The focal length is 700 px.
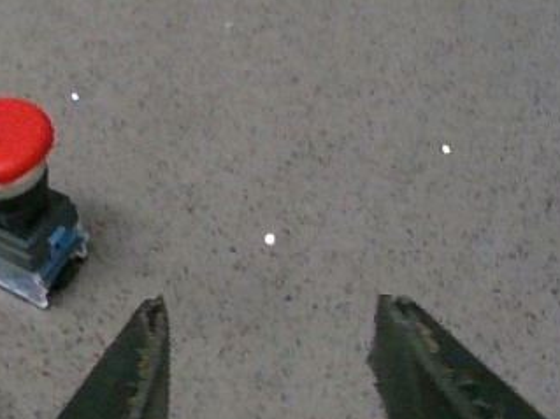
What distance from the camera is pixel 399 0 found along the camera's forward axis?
0.415 metres

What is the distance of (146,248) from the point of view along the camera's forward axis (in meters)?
0.285

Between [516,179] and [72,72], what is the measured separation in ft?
0.730

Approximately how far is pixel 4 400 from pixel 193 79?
0.610ft

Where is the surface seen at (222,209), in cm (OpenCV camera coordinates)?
(-2.5, 0.0, 30.2)

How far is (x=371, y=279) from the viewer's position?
28.6 cm

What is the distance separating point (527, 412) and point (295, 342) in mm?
189

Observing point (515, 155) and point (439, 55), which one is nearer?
point (515, 155)

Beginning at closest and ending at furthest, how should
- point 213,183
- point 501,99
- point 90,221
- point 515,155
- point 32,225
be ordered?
1. point 32,225
2. point 90,221
3. point 213,183
4. point 515,155
5. point 501,99

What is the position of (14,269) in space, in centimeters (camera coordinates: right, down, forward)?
(-9.6, 2.2, 24.7)

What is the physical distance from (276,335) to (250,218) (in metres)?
0.057

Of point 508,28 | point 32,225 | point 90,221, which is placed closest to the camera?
point 32,225

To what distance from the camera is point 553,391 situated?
10.33 inches

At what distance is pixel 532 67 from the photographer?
0.382 meters

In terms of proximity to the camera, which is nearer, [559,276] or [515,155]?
[559,276]

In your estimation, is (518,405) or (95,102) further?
(95,102)

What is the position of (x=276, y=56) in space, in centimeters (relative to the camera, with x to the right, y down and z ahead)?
(-0.2, -8.2, 37.3)

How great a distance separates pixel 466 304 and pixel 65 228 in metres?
0.155

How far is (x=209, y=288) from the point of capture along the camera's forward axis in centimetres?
27.6

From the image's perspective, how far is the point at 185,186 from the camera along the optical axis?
1.015 feet

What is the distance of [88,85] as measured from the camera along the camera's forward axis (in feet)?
1.141

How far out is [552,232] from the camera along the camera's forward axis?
310 millimetres

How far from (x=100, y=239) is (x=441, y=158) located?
0.159 meters
